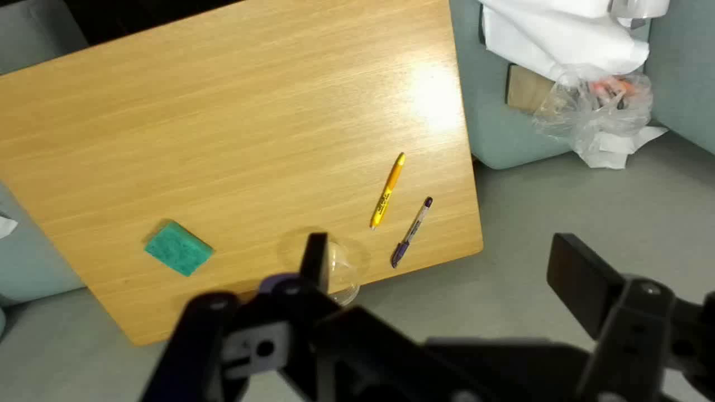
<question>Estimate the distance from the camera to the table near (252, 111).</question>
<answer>55.0 centimetres</answer>
